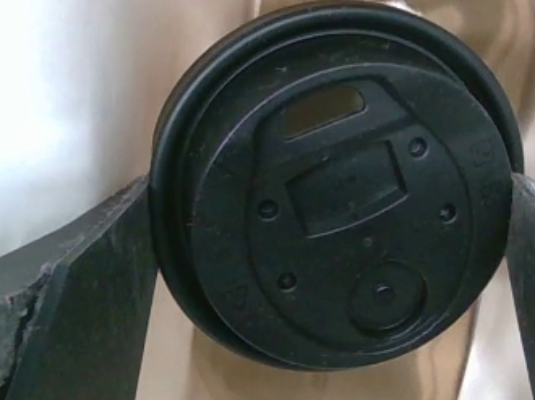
1. open gripper how much for the takeout coffee (m)?
0.079
